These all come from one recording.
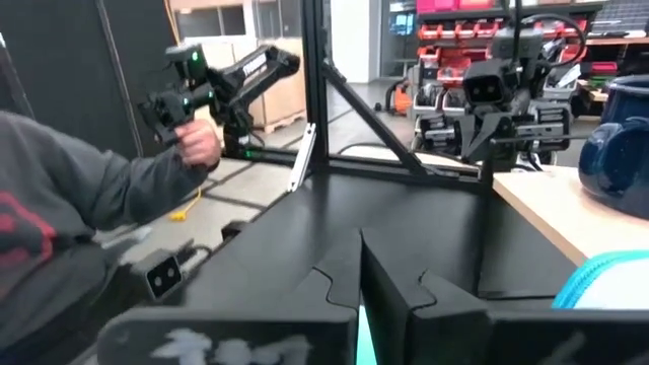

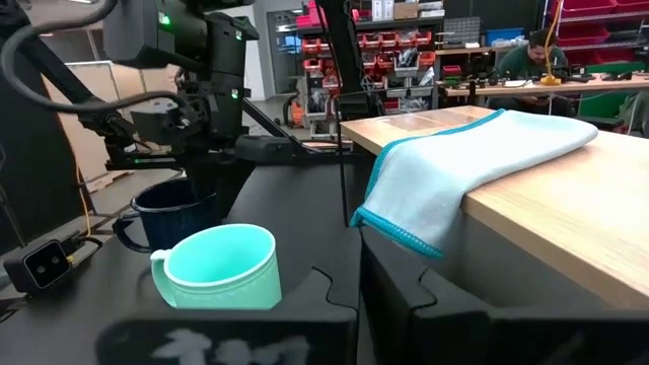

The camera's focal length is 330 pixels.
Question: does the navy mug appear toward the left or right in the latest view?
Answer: left

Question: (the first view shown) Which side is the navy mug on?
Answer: right

